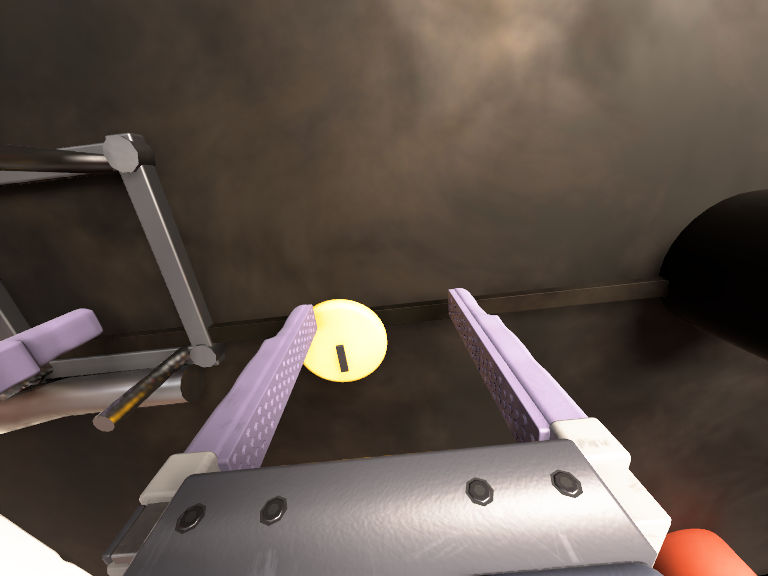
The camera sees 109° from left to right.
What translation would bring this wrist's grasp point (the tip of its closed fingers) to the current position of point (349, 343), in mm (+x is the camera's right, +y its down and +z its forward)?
(-20, 22, 8)

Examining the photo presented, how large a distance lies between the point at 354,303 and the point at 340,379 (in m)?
0.055

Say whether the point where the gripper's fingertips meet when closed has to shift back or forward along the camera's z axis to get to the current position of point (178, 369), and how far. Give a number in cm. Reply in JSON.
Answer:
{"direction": "forward", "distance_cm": 2.3}

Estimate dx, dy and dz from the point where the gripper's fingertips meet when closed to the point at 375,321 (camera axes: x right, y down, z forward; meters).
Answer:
(-0.004, 0.008, 0.004)

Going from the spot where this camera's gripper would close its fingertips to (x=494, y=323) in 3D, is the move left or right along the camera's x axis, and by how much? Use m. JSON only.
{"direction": "right", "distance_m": 0.050}

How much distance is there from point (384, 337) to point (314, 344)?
0.045 meters

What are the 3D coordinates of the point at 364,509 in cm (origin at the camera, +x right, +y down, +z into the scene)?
(-0.3, 3.9, 4.8)

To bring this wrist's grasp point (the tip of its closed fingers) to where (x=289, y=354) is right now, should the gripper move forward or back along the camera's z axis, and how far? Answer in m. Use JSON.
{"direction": "back", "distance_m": 0.046}

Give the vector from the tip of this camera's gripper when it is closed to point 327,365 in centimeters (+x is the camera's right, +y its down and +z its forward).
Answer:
(-3.5, 3.8, 1.4)

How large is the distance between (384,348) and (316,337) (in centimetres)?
4.4

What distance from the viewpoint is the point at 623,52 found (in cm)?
14.2

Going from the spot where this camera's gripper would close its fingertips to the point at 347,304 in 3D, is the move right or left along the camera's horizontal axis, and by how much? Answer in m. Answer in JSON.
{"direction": "left", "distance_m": 0.021}

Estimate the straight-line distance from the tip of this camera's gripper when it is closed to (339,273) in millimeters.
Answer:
38

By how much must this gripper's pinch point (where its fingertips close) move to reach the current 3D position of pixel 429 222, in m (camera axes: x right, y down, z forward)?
(0.030, -0.053, 0.003)

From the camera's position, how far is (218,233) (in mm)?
172

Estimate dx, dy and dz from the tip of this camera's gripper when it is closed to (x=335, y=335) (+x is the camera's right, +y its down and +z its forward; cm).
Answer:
(-2.9, 1.7, 0.6)

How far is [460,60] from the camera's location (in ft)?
0.467

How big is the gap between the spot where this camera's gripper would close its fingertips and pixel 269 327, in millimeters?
79

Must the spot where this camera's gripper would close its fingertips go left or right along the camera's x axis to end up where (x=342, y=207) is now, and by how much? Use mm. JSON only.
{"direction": "left", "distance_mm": 23}

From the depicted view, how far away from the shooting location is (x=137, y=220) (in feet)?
0.554
